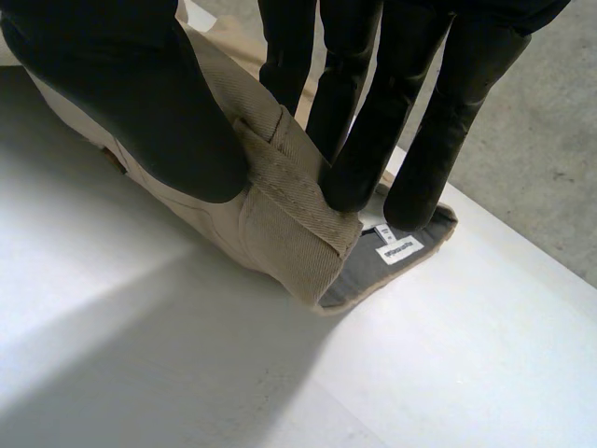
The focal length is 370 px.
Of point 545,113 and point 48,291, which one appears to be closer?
point 48,291

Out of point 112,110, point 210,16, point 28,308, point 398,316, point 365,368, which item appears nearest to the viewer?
point 112,110

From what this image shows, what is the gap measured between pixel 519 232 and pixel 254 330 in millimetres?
587

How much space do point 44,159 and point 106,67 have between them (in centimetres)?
16.8

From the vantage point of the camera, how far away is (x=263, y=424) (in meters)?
0.150

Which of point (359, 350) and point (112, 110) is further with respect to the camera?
point (359, 350)

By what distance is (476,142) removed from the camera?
23.70 inches

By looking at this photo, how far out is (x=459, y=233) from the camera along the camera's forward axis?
45.5 cm

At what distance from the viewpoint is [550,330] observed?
1.187 feet

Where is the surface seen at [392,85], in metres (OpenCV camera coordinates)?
(0.034, -0.047, 0.128)

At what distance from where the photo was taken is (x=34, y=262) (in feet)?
0.505

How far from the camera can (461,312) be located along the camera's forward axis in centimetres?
29.9

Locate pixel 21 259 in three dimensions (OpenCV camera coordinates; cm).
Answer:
(-11.5, 1.6, 15.2)

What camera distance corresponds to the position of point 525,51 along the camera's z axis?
1.760 ft

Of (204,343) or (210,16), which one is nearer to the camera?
(204,343)

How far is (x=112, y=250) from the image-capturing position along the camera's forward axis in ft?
0.581

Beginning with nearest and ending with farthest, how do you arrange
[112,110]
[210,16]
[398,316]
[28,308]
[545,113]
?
[112,110] < [28,308] < [398,316] < [545,113] < [210,16]

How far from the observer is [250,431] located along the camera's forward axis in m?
0.145

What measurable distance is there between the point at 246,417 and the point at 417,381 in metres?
0.114

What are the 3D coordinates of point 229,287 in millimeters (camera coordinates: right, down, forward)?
(-35, 35, 195)

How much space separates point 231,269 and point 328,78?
11.2cm

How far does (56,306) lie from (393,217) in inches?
5.31

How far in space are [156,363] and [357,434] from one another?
97 mm
